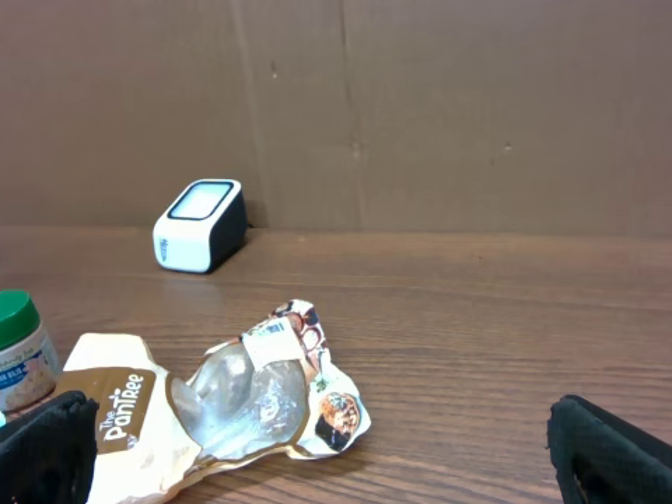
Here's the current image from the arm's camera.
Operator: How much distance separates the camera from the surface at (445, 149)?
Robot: Around 0.568 m.
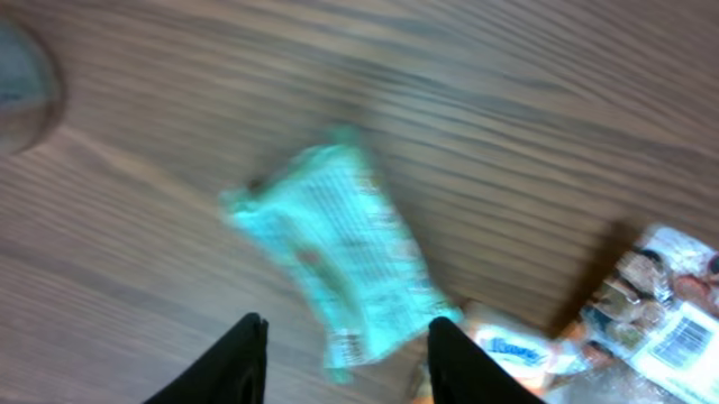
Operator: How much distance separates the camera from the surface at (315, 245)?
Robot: Around 0.167 m.
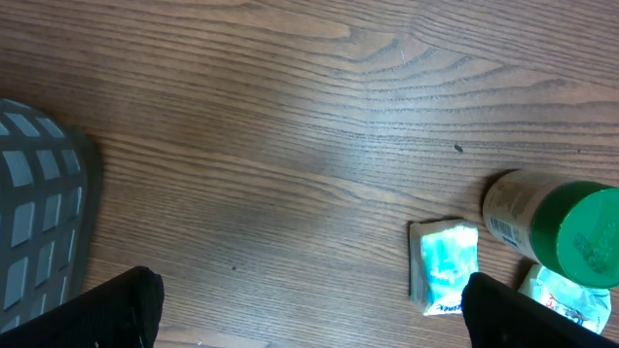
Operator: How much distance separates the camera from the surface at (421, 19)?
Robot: Around 0.252 m.
